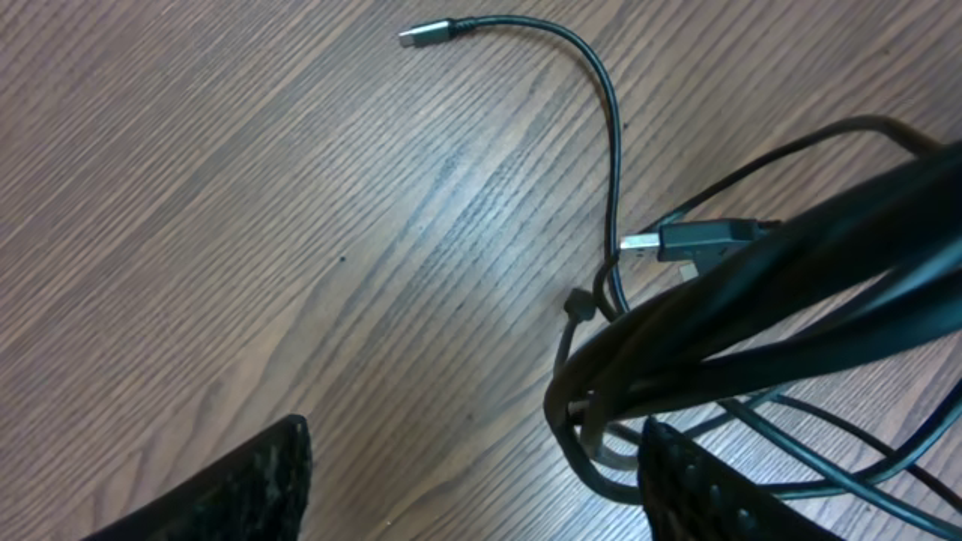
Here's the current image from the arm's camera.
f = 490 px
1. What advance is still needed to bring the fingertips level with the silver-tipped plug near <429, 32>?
Approx. 23.8 centimetres
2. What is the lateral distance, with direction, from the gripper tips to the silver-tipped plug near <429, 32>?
Left 3.0 centimetres
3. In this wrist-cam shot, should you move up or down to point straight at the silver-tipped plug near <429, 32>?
Up
